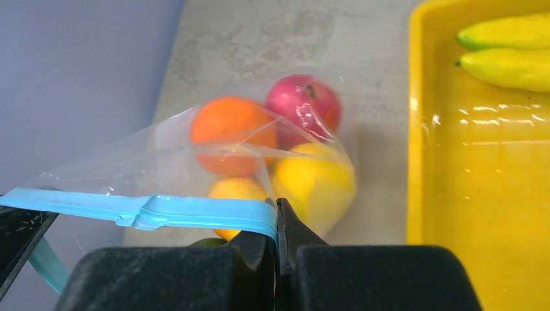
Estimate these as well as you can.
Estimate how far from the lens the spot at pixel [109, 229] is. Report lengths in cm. Somewhere near 60.5 cm.
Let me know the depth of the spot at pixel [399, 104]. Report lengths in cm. 32.9 cm, roughly.
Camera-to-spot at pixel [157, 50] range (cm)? About 62.5 cm from the camera.
